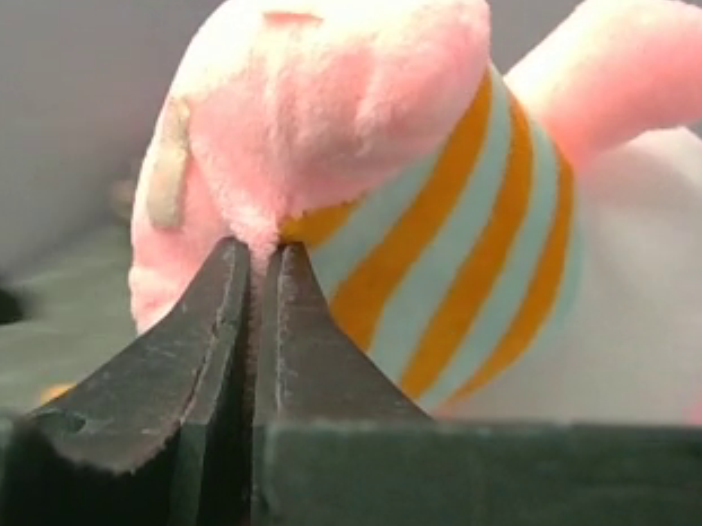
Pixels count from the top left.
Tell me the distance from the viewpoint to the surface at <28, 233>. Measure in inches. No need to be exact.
roughly 39 in
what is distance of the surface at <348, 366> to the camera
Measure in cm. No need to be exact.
roughly 9 cm
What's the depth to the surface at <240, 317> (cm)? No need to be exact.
roughly 11 cm
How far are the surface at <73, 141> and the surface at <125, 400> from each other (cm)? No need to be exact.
roughly 95 cm
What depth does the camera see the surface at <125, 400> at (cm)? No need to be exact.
roughly 8 cm
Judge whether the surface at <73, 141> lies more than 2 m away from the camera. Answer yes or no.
no
